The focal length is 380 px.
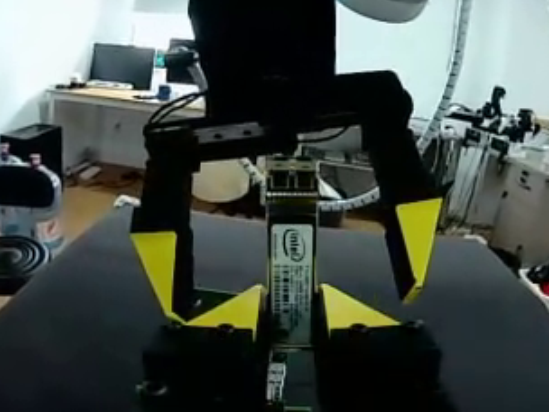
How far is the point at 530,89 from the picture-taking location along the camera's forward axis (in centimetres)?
258.8

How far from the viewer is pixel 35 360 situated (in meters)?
0.282

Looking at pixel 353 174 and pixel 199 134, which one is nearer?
pixel 199 134

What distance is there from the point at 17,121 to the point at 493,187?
3.266 m

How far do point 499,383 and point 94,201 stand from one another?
2.629 meters

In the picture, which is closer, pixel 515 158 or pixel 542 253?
pixel 542 253

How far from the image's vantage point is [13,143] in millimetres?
1882

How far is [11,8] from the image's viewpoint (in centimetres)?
175.9

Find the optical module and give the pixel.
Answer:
[291, 253]

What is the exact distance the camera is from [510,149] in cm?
187.0

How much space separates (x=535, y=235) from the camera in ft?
5.328

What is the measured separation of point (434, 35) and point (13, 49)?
123.70 inches

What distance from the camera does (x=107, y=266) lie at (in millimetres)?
462

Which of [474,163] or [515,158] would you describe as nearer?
[515,158]

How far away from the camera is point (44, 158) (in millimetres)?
2126

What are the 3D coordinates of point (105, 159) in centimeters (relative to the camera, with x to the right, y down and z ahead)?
(-152.5, -37.2, 317.7)

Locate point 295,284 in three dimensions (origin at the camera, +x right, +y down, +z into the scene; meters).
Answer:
(0.005, 0.021, 0.102)

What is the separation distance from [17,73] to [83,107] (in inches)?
34.61
